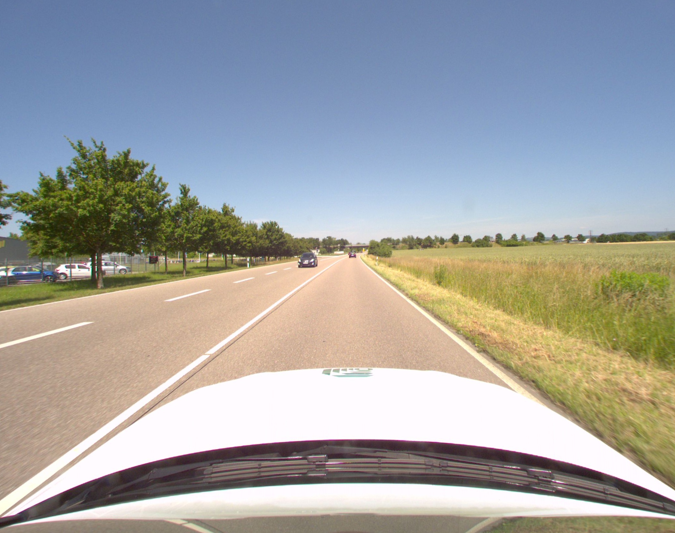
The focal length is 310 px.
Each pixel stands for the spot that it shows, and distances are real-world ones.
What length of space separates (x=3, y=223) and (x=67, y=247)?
10626 millimetres

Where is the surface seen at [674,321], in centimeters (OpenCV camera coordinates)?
(467, 74, 428)

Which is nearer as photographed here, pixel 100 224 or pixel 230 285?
pixel 230 285

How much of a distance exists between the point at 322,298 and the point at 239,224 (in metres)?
32.3

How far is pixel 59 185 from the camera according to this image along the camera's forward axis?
17.2 metres

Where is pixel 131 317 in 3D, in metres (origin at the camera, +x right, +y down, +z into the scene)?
(-4.96, 1.20, 7.68)

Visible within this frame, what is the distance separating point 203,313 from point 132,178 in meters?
16.3

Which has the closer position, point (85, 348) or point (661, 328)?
point (661, 328)

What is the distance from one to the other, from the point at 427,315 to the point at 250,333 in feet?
13.1

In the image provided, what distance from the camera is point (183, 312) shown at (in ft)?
27.4

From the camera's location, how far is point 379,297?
10.2m

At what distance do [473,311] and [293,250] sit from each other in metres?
72.5

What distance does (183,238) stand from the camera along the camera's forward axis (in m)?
26.6

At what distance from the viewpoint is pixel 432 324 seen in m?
6.50

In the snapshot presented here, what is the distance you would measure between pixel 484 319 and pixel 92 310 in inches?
398

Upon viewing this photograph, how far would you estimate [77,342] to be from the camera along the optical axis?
565 centimetres

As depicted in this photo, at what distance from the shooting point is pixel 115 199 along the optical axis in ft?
58.0

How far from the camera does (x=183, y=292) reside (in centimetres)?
1259

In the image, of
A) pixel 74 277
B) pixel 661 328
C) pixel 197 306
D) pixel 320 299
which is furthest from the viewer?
pixel 74 277

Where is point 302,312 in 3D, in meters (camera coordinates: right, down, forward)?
(-0.88, 1.13, 7.99)

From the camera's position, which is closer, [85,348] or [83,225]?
[85,348]

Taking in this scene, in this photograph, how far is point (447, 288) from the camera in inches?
525

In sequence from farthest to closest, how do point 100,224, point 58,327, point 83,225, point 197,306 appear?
1. point 100,224
2. point 83,225
3. point 197,306
4. point 58,327
